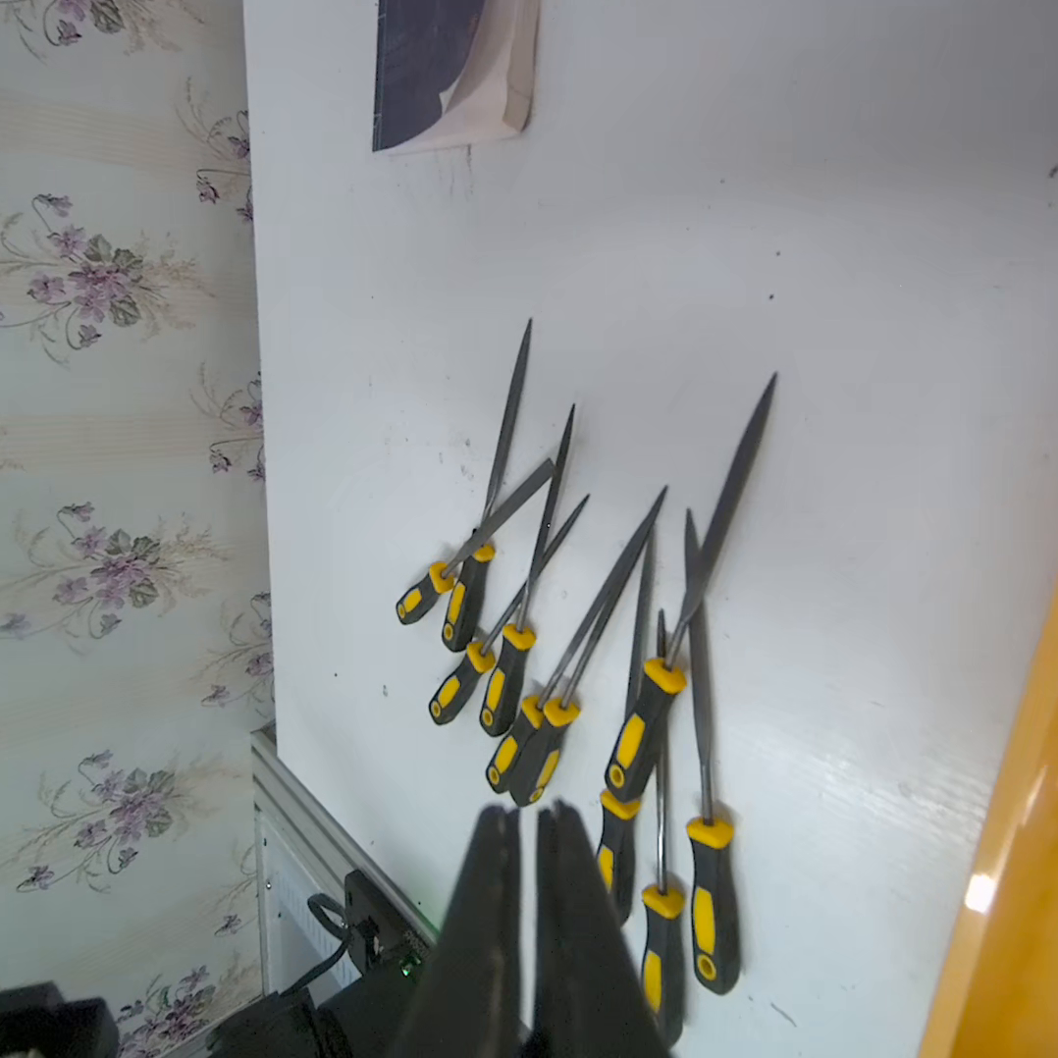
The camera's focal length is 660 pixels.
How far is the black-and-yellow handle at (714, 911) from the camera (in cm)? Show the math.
Physical size ≈ 6.2 cm
Edges: (711, 823), (718, 993)
Size in pixels = √((718 - 711)² + (993 - 823)²) = 170 px
Depth = focal length × physical size / size in pixels = 660 × 6.2 / 170 = 24.1 cm
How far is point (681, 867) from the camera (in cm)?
28.1
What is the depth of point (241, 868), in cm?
69.7
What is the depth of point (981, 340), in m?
0.187
